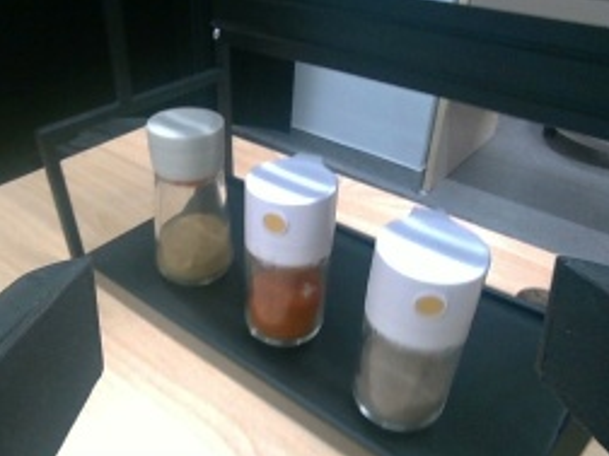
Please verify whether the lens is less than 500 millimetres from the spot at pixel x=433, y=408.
Yes

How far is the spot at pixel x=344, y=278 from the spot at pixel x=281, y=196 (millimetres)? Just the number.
154

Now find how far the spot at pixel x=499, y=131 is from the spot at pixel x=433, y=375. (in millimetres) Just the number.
2344

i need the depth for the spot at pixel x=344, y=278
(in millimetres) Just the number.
449

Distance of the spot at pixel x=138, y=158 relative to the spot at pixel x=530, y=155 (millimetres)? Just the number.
1971

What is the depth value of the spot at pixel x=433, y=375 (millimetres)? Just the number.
296

